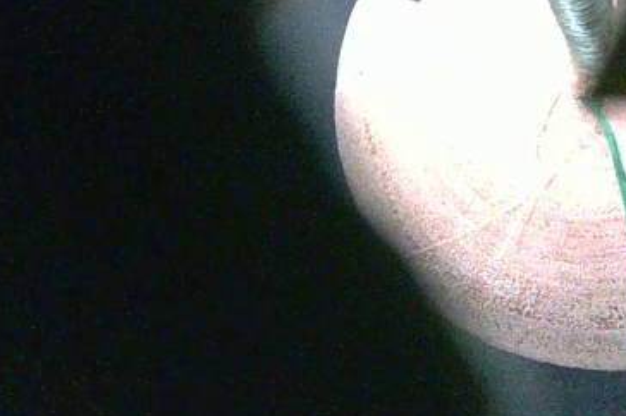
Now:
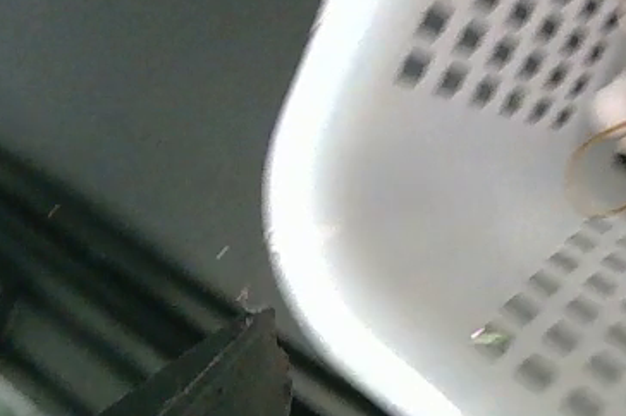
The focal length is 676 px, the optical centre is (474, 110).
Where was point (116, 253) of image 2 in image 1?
out of view
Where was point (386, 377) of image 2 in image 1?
out of view
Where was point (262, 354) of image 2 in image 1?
on the gripper
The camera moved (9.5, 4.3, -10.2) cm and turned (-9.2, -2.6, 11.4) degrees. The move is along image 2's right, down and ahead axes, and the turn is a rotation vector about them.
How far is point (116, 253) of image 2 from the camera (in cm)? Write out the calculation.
Match in image 1: out of view, so can't triangulate
Depth by eye ≈ 28.8 cm
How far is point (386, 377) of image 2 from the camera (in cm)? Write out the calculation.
Match in image 1: out of view, so can't triangulate
Depth by eye ≈ 12.3 cm
